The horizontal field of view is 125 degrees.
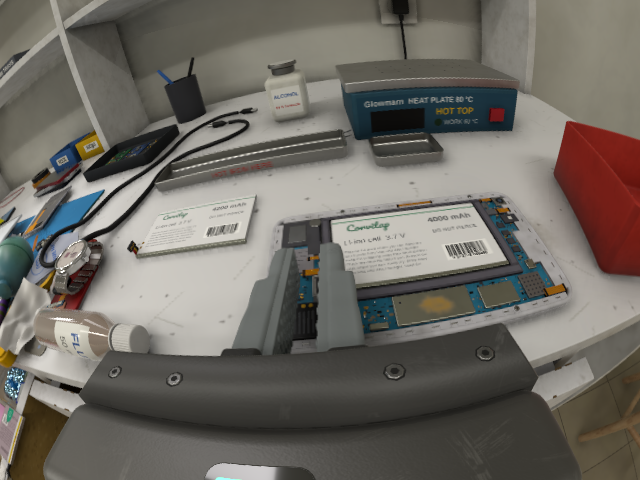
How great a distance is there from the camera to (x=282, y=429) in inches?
1.88

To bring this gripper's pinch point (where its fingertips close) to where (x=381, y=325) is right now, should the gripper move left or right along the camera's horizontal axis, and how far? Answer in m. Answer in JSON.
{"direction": "right", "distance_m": 0.036}

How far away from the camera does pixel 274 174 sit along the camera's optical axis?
11.37 inches

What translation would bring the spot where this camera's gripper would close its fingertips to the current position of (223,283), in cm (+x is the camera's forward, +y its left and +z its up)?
(3.7, 6.0, -1.8)

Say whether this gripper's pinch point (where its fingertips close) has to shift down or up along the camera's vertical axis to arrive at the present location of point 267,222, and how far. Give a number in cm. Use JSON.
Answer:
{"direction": "up", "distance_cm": 2.6}

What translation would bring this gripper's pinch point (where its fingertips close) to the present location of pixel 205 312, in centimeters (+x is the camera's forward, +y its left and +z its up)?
(2.1, 6.8, -3.4)

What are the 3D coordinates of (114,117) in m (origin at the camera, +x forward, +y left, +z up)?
(0.491, 0.447, 0.267)

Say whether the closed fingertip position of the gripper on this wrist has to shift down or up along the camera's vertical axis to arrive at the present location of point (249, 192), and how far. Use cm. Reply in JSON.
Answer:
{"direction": "up", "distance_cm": 5.7}

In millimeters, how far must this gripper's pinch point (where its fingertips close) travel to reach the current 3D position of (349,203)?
95

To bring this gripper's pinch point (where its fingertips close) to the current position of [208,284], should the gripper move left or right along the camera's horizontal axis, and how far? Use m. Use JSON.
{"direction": "left", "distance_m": 0.072}

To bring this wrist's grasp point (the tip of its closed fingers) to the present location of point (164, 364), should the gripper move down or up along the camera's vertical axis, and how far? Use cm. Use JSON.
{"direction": "down", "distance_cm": 2.0}

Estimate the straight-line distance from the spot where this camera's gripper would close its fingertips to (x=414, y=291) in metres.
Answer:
0.059

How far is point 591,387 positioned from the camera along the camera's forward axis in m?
0.595

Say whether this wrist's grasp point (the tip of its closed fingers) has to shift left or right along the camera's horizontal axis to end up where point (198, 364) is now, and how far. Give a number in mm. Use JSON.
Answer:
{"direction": "left", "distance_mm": 24}

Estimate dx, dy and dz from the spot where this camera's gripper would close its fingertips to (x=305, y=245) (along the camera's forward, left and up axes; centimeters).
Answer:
(4.4, 0.4, 0.8)

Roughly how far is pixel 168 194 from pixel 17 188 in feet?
3.501

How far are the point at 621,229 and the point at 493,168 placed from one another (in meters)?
0.146

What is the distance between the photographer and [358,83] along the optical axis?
27.8 centimetres

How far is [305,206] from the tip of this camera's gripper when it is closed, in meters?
0.096

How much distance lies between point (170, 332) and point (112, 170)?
385mm
